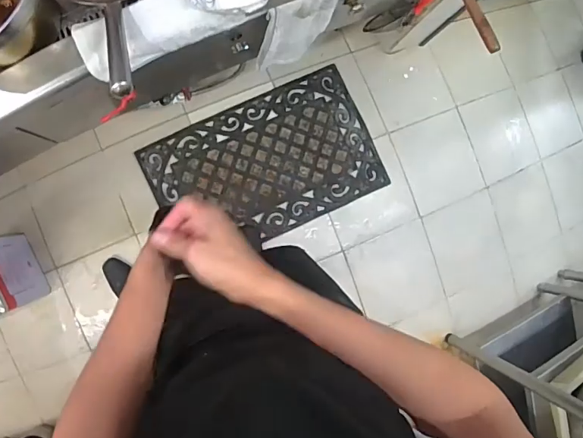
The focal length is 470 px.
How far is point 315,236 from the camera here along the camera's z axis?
154.5 cm

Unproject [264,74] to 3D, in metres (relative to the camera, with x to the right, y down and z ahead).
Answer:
(-0.077, -0.478, 1.497)

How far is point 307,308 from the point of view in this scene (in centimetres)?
45.5

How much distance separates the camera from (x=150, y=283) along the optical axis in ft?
1.662

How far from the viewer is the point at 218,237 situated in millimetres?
475

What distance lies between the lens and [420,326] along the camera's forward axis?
1607mm

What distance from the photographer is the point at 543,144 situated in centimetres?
172.2

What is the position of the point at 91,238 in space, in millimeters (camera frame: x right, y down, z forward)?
(-657, 61, 1440)

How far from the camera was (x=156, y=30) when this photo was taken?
0.694 meters

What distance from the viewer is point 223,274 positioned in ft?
1.536

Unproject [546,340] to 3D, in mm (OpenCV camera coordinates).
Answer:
(914, 397, 1423)

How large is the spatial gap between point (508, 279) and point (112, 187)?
1.492m

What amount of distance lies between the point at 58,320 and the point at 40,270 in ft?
0.646

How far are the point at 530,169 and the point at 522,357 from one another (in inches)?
28.42

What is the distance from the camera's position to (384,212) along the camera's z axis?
159.8 cm
